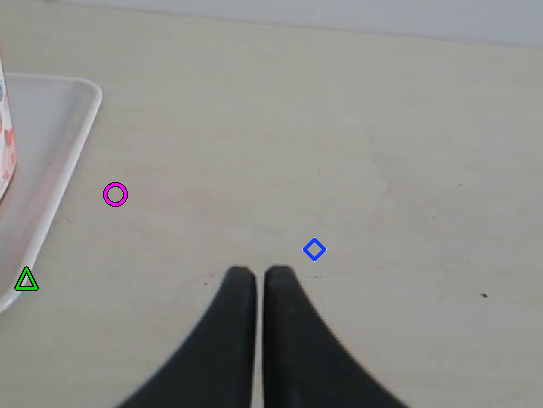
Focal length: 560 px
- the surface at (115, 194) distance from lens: 399 mm
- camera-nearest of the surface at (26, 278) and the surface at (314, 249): the surface at (26, 278)
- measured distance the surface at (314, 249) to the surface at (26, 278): 176 mm
